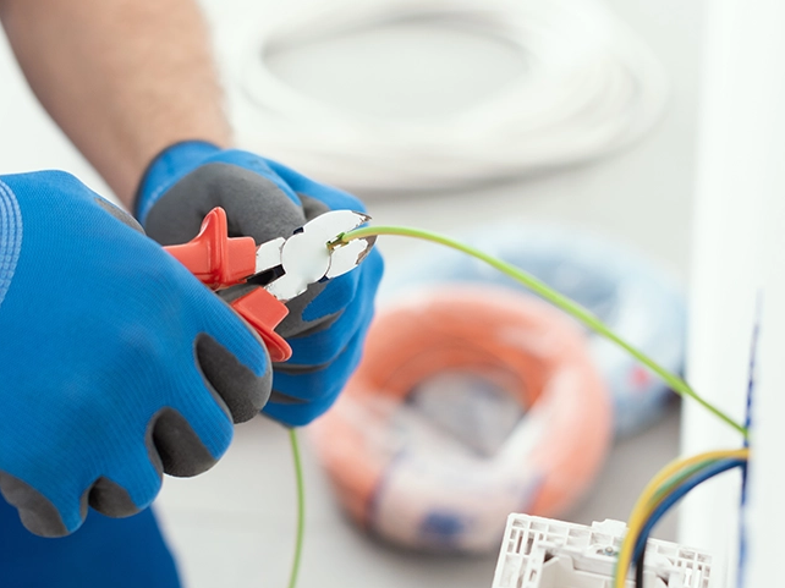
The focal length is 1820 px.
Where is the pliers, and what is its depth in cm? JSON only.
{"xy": [272, 265], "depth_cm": 72.1}
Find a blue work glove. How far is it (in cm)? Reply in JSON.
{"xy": [263, 220], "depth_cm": 76.4}
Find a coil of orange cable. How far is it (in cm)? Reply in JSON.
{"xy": [448, 471], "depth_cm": 114.6}
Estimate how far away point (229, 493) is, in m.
1.227
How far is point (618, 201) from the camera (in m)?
1.518
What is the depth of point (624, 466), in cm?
122.9
